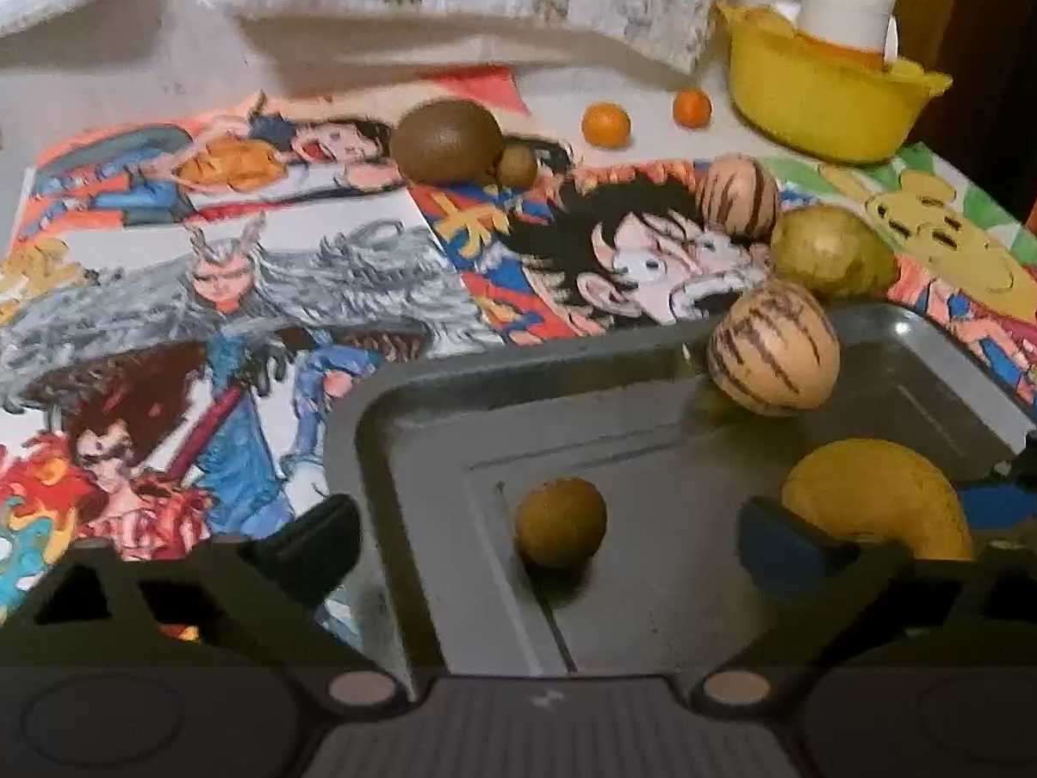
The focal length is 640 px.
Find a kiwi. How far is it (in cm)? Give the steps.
Location: (440, 140)
Opposite edges: (391, 145), (503, 138)
Size in the image = √((503 − 391)² + (145 − 138)²) = 112 px
Physical size ≈ 6.7 cm
Depth = focal length × physical size ÷ size in the image = 640 × 6.7 ÷ 112 = 38.3 cm
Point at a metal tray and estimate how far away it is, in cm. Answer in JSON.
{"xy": [436, 448], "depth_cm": 22.2}
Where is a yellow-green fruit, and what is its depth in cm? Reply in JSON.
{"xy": [856, 487], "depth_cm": 16.8}
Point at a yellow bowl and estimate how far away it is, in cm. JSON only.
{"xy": [818, 102], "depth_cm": 46.1}
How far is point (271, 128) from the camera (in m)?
0.408
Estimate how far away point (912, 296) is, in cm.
33.7
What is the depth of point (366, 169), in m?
0.385
